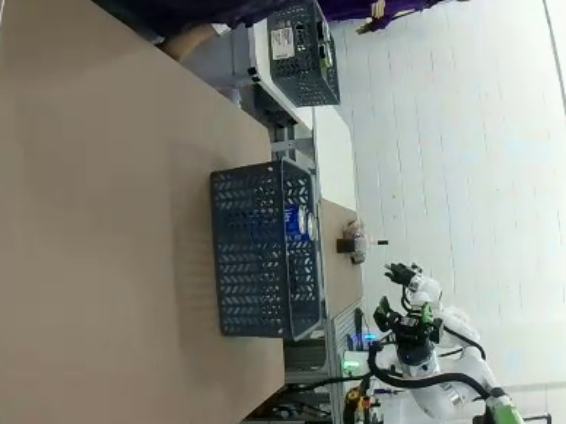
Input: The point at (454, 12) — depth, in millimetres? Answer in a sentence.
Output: The point at (454, 12) sits 4170 millimetres from the camera.
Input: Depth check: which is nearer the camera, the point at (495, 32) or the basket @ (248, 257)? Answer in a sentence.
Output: Measured from the camera, the closer of the point at (495, 32) and the basket @ (248, 257) is the basket @ (248, 257).
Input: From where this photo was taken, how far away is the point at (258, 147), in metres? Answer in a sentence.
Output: The range from the camera to the point at (258, 147) is 1.171 metres.
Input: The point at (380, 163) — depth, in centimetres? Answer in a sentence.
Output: The range from the camera to the point at (380, 163) is 426.5 centimetres.
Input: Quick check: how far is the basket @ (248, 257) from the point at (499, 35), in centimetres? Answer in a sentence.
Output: The basket @ (248, 257) and the point at (499, 35) sit about 397.9 centimetres from each other.
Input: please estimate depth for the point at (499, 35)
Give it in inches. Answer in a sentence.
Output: The point at (499, 35) lies at roughly 158.0 inches from the camera.
